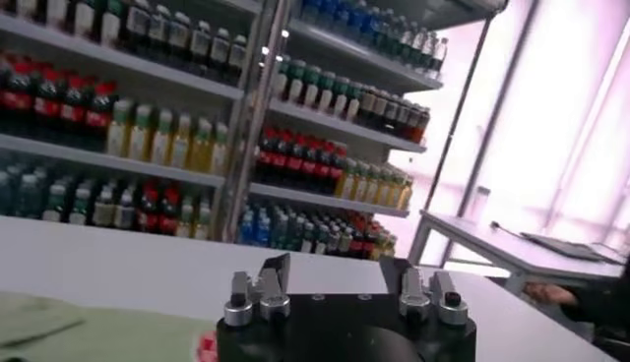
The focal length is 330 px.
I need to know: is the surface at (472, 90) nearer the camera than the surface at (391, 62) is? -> No
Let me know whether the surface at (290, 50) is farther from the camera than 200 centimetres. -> No
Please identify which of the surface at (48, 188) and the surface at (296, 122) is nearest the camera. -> The surface at (48, 188)
